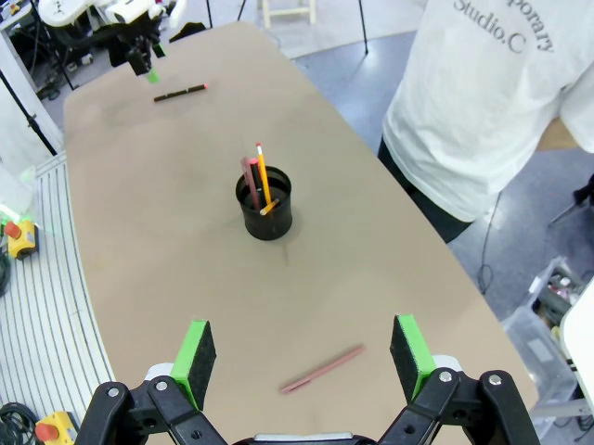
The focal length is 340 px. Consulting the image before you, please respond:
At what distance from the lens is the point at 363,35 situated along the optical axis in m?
2.422

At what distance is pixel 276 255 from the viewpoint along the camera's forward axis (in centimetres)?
54.9

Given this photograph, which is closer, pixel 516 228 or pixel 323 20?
pixel 516 228

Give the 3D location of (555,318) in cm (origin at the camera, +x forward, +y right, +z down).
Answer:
(120.0, 119.6, 40.6)

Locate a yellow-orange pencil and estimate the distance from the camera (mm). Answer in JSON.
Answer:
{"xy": [263, 171], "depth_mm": 484}

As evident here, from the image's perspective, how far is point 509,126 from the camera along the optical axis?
1.533 ft

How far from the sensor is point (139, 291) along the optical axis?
1.704ft

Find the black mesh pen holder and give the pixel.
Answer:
[266, 210]

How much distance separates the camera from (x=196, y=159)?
638mm

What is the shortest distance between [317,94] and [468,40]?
0.371 m

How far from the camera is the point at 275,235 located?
0.552 m

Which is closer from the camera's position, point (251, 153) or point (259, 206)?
point (259, 206)

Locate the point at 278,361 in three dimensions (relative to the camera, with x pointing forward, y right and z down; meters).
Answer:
(0.474, -0.027, 0.193)

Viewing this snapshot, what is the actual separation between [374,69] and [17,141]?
2.353 m

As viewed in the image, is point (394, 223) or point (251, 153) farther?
point (251, 153)

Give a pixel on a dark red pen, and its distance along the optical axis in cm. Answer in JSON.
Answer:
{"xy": [323, 369], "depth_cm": 46.2}

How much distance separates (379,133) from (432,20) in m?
1.469

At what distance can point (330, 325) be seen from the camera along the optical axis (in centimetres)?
49.8

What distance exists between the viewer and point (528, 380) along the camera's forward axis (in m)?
0.443

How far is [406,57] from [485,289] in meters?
1.845
